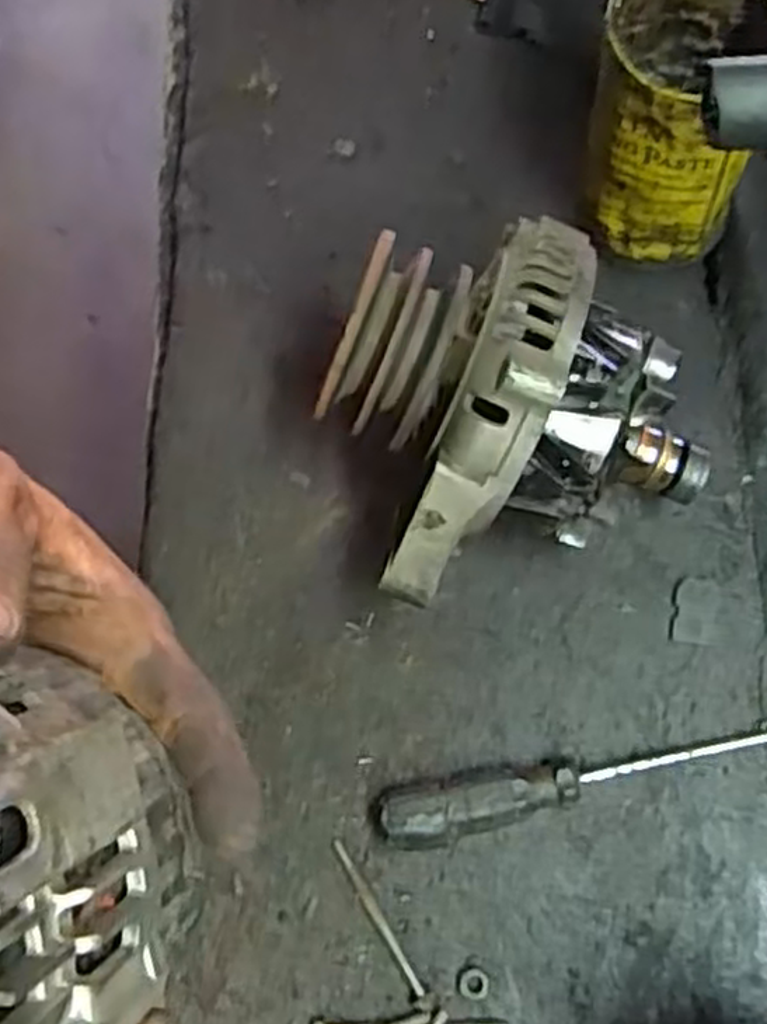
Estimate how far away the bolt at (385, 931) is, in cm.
40.9
